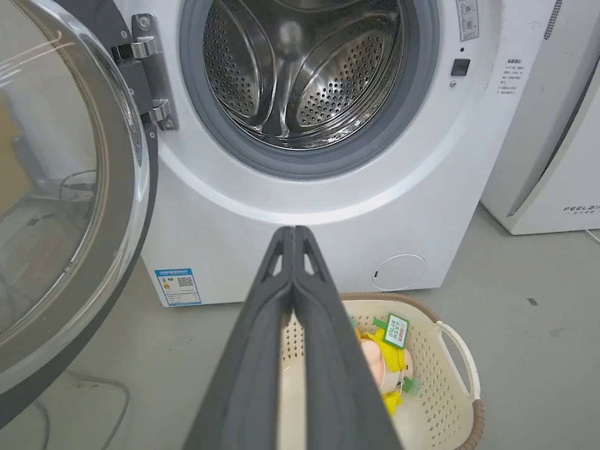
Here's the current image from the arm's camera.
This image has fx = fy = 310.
For this photo, is the spot at pixel <327, 34> or the spot at pixel <208, 154> closer to the camera? Answer in JSON. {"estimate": "spot at pixel <208, 154>"}
how far away is the spot at pixel <526, 338> from the spot at pixel <208, 154>
Answer in metres. Answer in JSON. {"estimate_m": 0.703}
What is the depth value of the spot at pixel <526, 338> in metres? Answer in JSON. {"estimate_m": 0.611}
The spot at pixel <405, 195> or the spot at pixel <587, 264>, which one's closer? Answer in JSON. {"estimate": "spot at pixel <405, 195>"}
